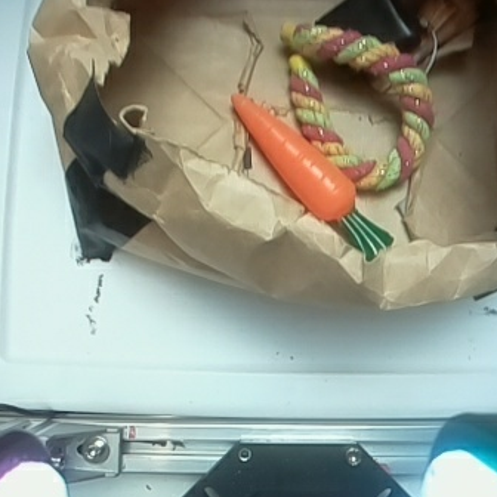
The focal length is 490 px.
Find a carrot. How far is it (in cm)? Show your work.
Position in the image: (324, 191)
Edges: (291, 189), (325, 156)
Span in the image = sqrt((325 - 291)**2 + (189 - 156)**2) = 47 px
Actual span ~ 2.7 cm
Depth = focal length * actual span / span in the image = 490 * 2.7 / 47 = 28.1 cm
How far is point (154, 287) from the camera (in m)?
0.285
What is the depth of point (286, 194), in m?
0.292
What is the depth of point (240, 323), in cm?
28.3
